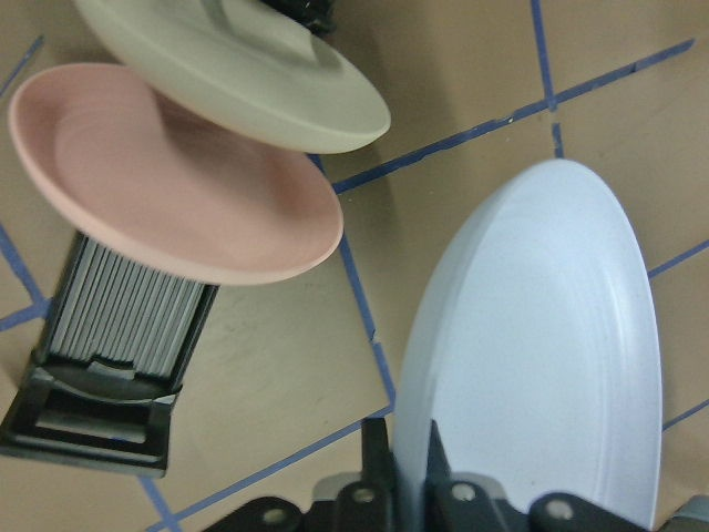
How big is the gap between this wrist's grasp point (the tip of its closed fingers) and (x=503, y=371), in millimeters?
63

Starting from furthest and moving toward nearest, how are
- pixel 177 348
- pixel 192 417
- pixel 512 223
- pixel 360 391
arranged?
1. pixel 360 391
2. pixel 192 417
3. pixel 177 348
4. pixel 512 223

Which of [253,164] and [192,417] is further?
[192,417]

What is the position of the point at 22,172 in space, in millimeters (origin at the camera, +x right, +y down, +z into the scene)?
(-241, -69, 369)

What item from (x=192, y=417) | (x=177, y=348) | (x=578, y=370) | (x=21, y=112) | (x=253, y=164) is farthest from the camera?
(x=192, y=417)

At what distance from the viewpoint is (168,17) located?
13.01 inches

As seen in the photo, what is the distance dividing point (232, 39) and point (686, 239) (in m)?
0.563

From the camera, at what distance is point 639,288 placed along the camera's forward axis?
0.804ft

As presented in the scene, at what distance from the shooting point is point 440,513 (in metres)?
0.107

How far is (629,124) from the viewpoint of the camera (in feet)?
1.778

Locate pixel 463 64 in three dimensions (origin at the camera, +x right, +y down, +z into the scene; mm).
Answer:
(95, -183, 462)

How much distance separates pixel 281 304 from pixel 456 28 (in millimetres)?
289

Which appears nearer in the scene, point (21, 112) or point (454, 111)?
point (21, 112)

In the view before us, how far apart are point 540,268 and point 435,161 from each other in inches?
11.09

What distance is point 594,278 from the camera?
237 millimetres

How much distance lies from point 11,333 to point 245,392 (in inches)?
7.66

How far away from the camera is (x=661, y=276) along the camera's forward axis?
623 mm

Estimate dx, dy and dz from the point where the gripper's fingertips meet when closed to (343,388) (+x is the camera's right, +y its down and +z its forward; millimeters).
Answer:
(-26, 64, 357)

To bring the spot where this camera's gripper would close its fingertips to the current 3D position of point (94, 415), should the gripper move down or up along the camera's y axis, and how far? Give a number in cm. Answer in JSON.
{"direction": "down", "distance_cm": 5.2}

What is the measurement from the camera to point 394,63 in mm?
441

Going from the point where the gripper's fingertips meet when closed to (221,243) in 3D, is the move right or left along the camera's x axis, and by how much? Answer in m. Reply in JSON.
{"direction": "left", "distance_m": 0.091}

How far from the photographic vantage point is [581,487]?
230mm

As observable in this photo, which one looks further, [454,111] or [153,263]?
[454,111]

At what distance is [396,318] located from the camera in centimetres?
51.5

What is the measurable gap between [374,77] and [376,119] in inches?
4.74

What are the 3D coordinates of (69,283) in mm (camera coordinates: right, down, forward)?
(-216, 11, 385)

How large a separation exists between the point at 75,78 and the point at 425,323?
0.940 feet
